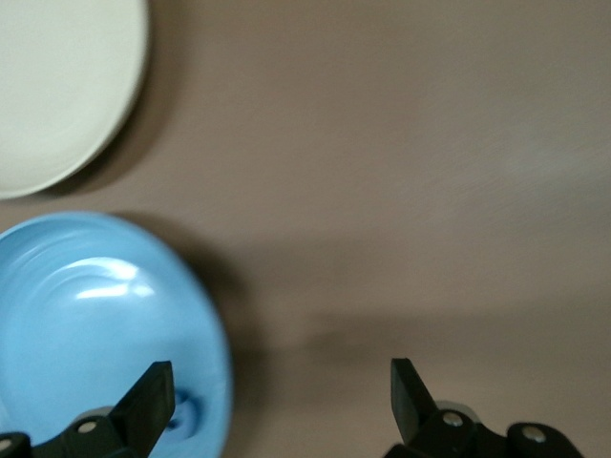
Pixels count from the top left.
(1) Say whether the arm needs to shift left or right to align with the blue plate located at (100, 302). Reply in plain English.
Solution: Looks like left.
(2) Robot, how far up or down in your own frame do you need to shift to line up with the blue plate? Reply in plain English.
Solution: You need 0.3 cm up.
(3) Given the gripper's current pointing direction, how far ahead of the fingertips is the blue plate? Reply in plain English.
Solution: Close to 8.0 cm.
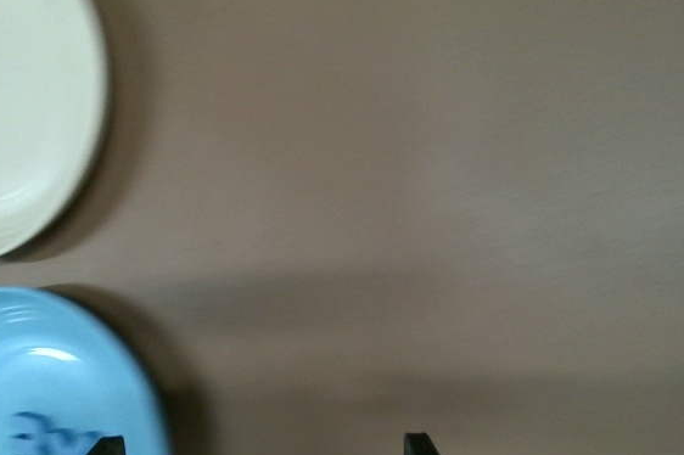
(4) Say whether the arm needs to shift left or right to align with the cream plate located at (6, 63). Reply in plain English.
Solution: Looks like left.
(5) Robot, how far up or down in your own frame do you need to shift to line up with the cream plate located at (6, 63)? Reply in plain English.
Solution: You need 17.4 cm up.
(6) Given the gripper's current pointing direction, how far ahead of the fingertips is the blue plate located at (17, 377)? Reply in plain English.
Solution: Close to 12.5 cm.
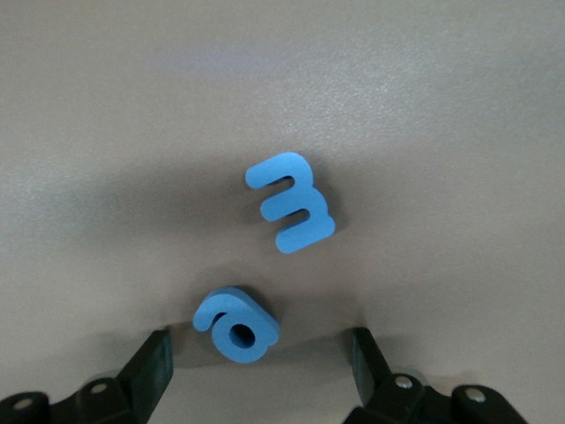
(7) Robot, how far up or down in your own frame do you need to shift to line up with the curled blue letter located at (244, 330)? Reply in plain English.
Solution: You need 1.3 cm up.
